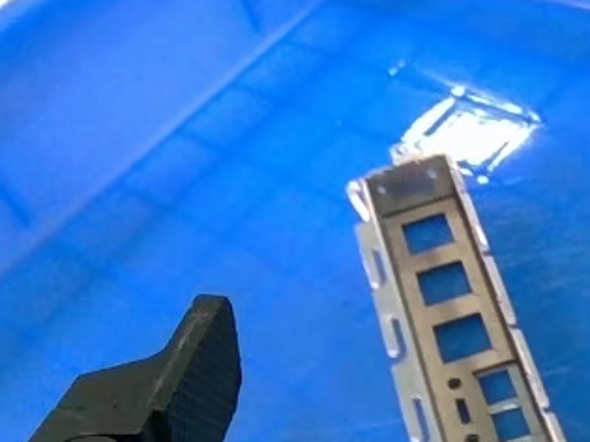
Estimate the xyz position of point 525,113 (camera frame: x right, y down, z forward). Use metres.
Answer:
(0.082, -0.039, 0.285)

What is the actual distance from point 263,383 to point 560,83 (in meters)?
0.15

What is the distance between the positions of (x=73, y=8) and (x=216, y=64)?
63mm

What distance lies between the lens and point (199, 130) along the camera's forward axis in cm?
33.5

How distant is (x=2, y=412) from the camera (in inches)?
10.65

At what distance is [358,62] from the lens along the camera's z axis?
1.094 feet

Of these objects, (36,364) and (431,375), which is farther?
(36,364)

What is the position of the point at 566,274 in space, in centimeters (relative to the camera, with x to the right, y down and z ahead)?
(8.1, 1.6, 23.4)

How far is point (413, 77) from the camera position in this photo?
1.038ft

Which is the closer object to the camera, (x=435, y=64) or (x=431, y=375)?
(x=431, y=375)

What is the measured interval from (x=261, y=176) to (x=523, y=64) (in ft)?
0.35

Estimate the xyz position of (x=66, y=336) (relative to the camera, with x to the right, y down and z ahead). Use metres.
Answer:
(-0.073, 0.038, 0.284)

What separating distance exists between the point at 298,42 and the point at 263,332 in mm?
147

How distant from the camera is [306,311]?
258 millimetres

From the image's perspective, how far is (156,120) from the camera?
337mm

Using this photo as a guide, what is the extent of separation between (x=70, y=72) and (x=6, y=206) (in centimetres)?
5.2

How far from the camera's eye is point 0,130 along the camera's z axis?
11.78 inches

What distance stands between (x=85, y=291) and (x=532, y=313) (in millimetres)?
154

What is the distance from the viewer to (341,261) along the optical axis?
0.27 meters

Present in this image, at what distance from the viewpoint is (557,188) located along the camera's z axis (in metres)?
0.26
